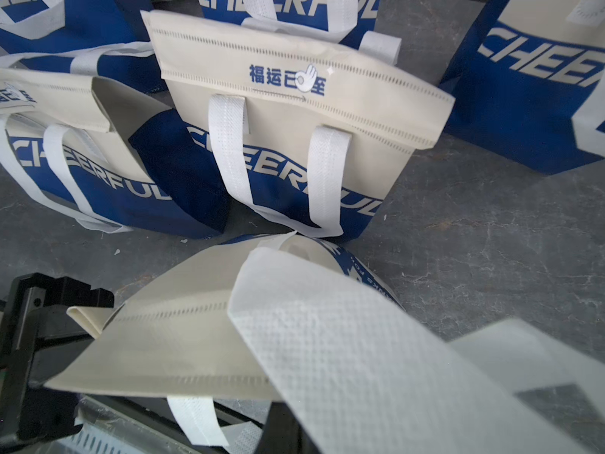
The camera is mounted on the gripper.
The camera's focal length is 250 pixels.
> How far from the camera would you say point [61, 194] is? Report lengths in inches. Answer in JSON.
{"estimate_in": 9.6}
> How far from the camera would you say point [480, 177] is? Report lengths in inches. Answer in JSON.
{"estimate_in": 15.3}
> How far from the camera would you say point [38, 198] is? Report lengths in inches. Answer in JSON.
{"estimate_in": 9.5}
> How far from the camera would you say point [196, 202] is? Report lengths in inches. Answer in JSON.
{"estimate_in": 12.1}
